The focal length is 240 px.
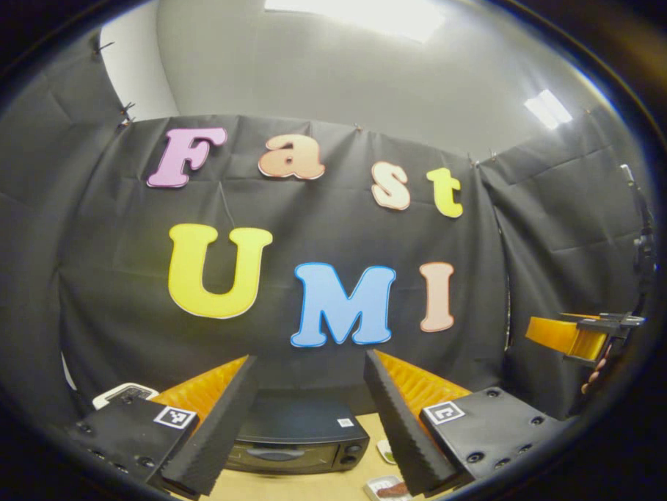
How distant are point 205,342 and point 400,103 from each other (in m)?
2.568

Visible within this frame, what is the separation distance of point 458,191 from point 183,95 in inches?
107.23

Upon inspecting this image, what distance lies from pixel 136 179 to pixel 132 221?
0.707 ft

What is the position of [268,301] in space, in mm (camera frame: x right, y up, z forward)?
(-206, -186, 712)

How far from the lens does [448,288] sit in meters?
0.913

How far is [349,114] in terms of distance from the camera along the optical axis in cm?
201.6

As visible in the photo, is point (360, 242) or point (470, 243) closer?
point (360, 242)

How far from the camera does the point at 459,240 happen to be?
3.275ft

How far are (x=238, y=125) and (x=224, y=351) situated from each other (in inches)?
40.22

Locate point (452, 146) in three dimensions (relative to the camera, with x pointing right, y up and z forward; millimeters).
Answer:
(1451, 1369, 2273)

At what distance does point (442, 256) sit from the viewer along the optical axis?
946 millimetres

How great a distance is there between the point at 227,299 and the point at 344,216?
0.525m

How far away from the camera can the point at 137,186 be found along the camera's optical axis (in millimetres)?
651

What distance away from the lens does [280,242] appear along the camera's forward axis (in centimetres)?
77.0

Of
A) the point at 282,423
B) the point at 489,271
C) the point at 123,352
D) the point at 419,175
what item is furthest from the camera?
the point at 419,175

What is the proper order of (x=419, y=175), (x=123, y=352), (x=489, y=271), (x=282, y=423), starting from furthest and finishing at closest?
(x=419, y=175) → (x=489, y=271) → (x=123, y=352) → (x=282, y=423)

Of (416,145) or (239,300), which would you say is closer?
(239,300)

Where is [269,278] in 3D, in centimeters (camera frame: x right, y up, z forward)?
(-20.5, -10.4, 73.1)

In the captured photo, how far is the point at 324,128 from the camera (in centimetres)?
94.1

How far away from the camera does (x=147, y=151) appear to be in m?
0.690

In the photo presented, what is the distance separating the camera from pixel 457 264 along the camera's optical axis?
95.7 centimetres

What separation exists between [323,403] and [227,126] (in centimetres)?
123.0
